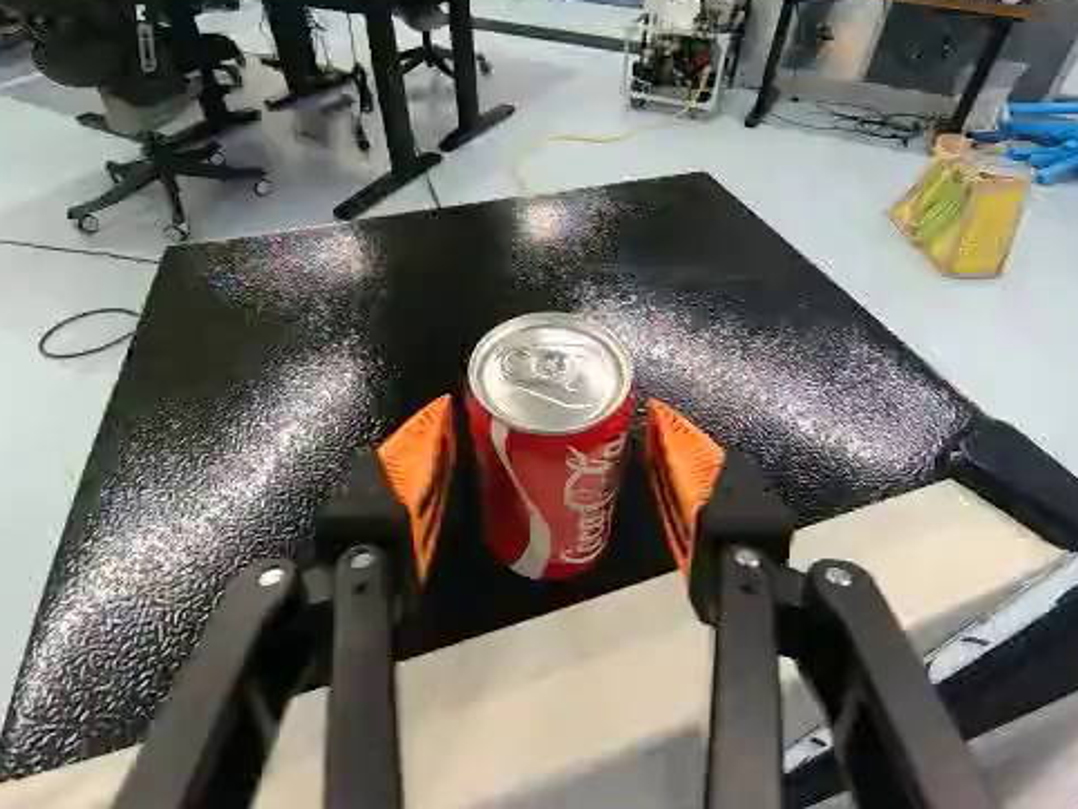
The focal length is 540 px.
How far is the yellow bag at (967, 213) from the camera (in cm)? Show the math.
Physical size ≈ 38.7 cm
Endpoints: (913, 185), (1014, 238)
Size in the image = √((1014 − 913)² + (238 − 185)²) = 114 px
Depth = focal length × physical size ÷ size in the image = 540 × 38.7 ÷ 114 = 183.3 cm
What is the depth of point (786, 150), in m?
2.52
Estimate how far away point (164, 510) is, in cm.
24.4
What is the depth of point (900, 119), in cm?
278.6
